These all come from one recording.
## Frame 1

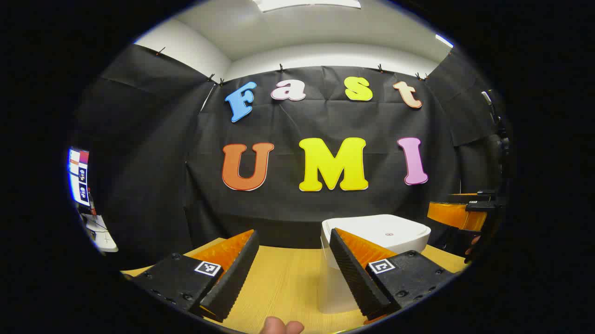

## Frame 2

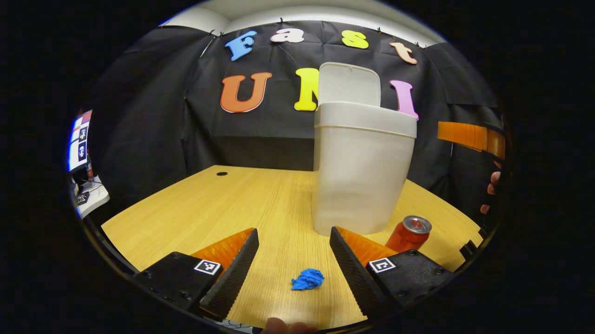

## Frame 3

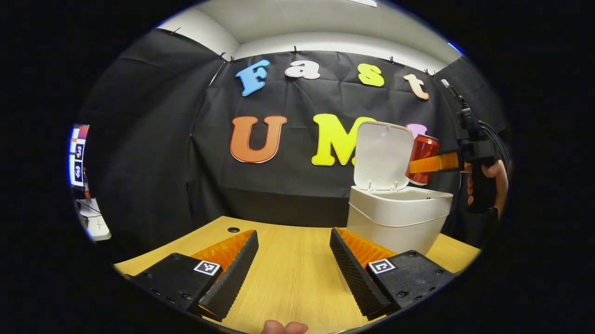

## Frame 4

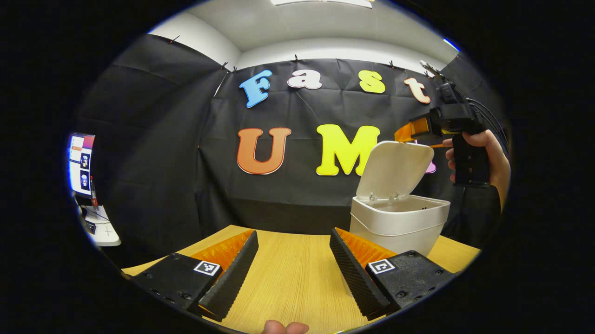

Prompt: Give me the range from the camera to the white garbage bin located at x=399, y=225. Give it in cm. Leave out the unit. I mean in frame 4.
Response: 17.0

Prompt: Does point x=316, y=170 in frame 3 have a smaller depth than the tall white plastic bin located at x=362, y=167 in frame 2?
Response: no

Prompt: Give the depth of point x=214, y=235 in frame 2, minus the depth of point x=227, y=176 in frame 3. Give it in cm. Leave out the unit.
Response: -43.8

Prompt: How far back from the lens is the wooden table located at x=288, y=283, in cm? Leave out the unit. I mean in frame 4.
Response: 28.0

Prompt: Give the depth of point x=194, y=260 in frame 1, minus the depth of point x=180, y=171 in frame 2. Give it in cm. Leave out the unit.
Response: -60.6

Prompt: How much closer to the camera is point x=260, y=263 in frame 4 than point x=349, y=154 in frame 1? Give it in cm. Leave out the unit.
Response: 31.2

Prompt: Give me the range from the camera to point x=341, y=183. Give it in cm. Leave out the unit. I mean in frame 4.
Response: 68.4

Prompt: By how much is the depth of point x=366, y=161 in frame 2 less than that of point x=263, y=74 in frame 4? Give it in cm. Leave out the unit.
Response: 59.2

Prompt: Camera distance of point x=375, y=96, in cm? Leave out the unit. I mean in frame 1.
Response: 70.8

